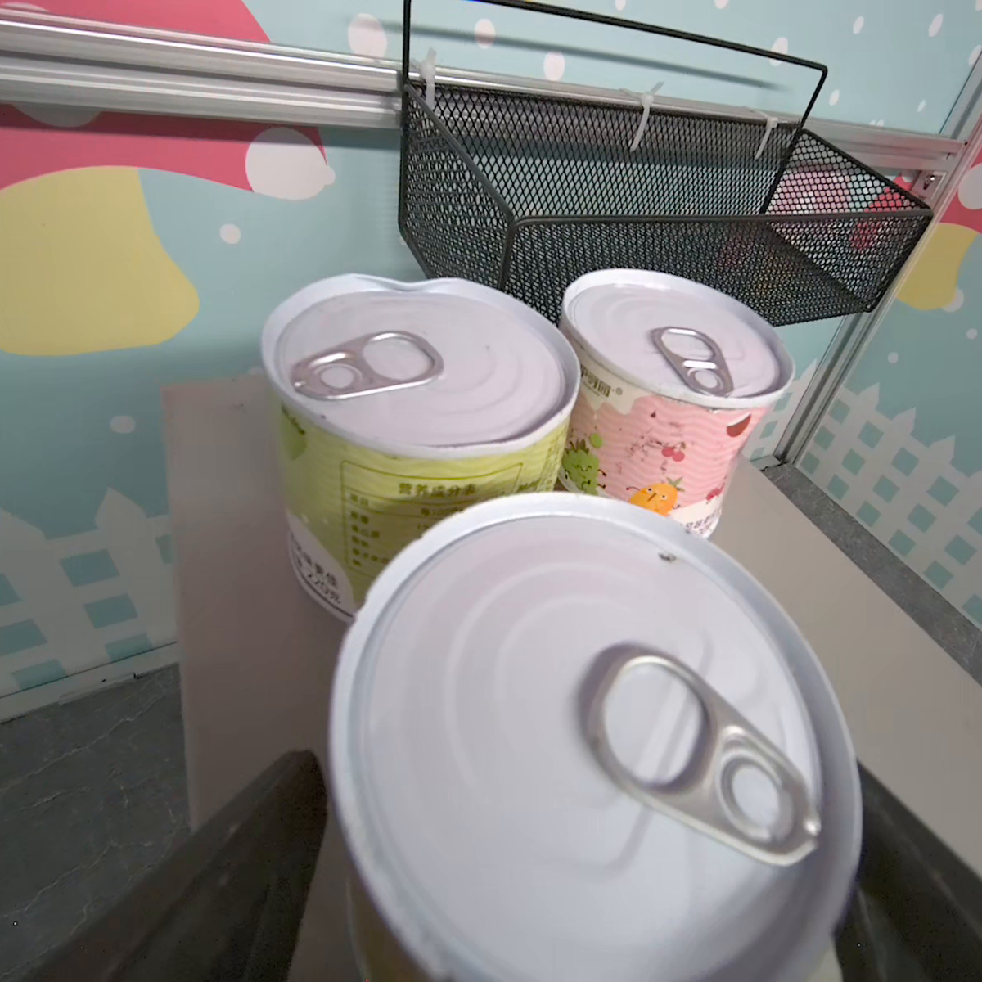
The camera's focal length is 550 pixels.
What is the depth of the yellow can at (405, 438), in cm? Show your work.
Physical size ~ 6.5 cm
Opposite edges: (280, 456), (569, 415)
Size in pixels = sqrt((569 - 280)**2 + (456 - 415)**2) = 292 px
Depth = focal length * physical size / size in pixels = 550 * 6.5 / 292 = 12.2 cm
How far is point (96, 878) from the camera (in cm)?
36.7
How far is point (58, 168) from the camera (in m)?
0.293
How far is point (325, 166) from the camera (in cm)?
35.7
